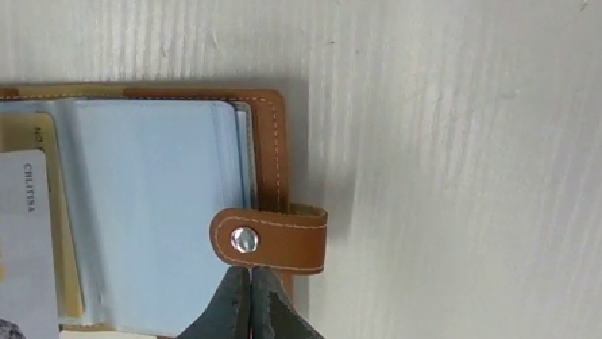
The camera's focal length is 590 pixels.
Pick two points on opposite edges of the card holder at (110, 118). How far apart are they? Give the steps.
Real size ≈ 9.7 cm
Edge pixels: (107, 85), (107, 323)
Size in pixels = 323 − 85 = 238 px
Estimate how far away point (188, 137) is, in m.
0.199
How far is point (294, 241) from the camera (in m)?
0.193
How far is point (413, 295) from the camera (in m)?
0.222
